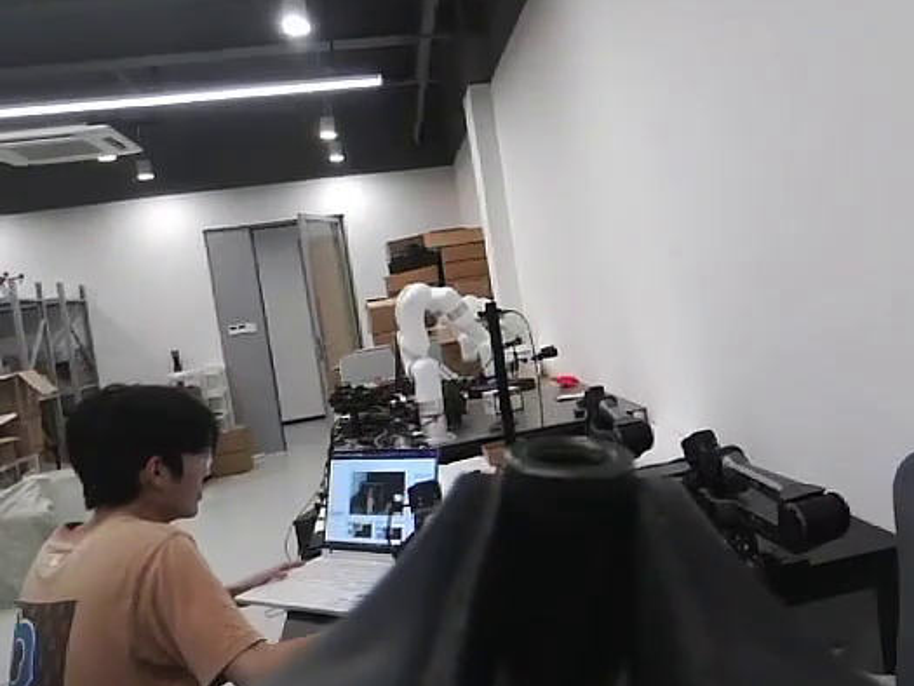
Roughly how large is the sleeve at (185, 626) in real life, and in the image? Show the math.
True size ≈ 21.6 cm
Edges: (145, 570), (220, 674)
Apparent size = √((220 - 145)² + (674 - 570)²) = 128 px
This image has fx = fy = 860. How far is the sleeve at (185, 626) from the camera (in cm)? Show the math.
Distance from the camera = focal length · true size / apparent size = 860 · 21.6 / 128 = 145.1 cm
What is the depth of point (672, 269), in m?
2.62
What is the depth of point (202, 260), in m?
7.13
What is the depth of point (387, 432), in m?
3.19
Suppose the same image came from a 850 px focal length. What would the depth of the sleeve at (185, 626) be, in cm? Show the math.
Distance from the camera = focal length · true size / apparent size = 850 · 21.6 / 128 = 143.4 cm
